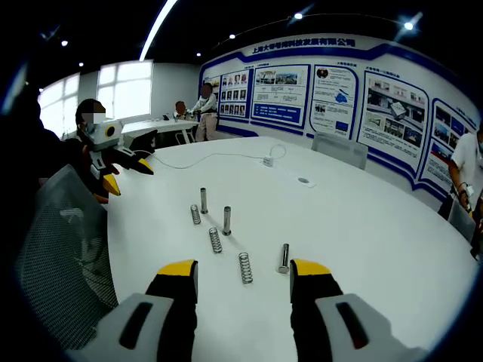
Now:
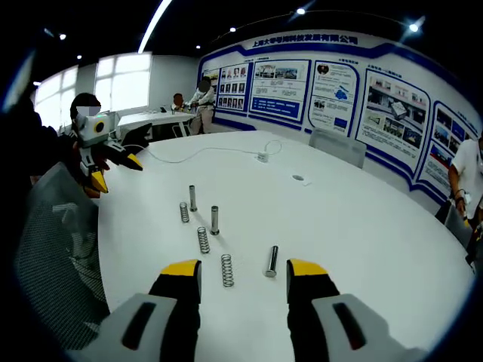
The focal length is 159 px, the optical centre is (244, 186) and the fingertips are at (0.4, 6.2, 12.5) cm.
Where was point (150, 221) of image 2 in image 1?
[161, 223]
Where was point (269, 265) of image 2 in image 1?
[281, 262]
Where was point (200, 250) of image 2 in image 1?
[212, 249]
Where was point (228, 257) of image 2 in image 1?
[245, 255]
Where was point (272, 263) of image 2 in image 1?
[284, 260]
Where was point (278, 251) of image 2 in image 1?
[289, 249]
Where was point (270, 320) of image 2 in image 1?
[276, 320]
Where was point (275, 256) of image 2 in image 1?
[286, 253]
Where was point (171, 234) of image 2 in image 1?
[182, 235]
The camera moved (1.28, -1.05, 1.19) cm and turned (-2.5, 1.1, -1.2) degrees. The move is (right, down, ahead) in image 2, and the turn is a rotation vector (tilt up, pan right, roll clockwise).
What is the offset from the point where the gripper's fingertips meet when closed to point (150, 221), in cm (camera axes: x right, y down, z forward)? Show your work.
In image 1: (161, 223)
Lens distortion: too large to triangulate
Estimated depth ≈ 27.7 cm
Right of the camera ≈ -19.0 cm
Down from the camera ≈ 7.0 cm
From the fingertips = (right, down, depth) - fingertips = (-19.0, 7.0, 27.7) - (0.4, 6.2, 12.5) = (-19.4, 0.8, 15.2) cm
Between the fingers? no
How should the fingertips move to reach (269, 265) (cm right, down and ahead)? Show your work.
In image 1: (281, 262)
Lens distortion: small
Corrected for the turn = (281, 262) rotated by (2.5, -1.1, 1.2) degrees = (276, 254)
Disparity in y = 254 - 265 = -11 px
Pixels from centre = 254 - 186 = 68 px
Depth = (focal length * move down - pixels from centre * move ahead) / disparity = (159 * (-1.05) - 68 * 1.19) / (-11) = (-166.95 - 80.92) / (-11) = -247.87 / (-11) = 22.5 cm
Right of the camera ≈ 3.8 cm
Down from the camera ≈ 12.4 cm
From the fingertips = (right, down, depth) - fingertips = (3.8, 12.4, 22.5) - (0.4, 6.2, 12.5) = (3.4, 6.2, 10.0) cm
Between the fingers? no
